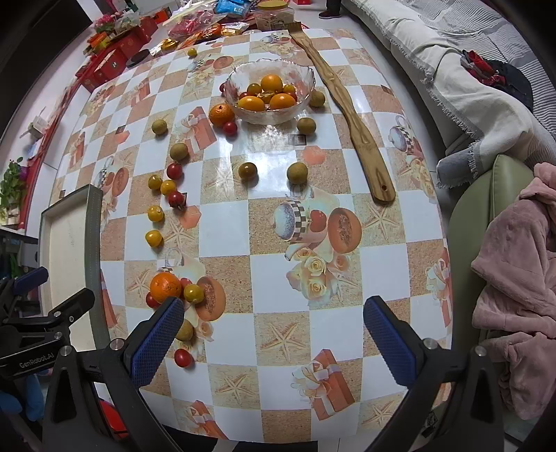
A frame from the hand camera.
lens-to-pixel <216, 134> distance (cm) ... 27.4
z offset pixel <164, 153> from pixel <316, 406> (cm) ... 8.1
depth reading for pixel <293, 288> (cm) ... 22.9
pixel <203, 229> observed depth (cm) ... 24.9
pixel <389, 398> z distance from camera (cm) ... 18.5
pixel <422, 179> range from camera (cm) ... 22.8
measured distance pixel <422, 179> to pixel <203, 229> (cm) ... 29.2
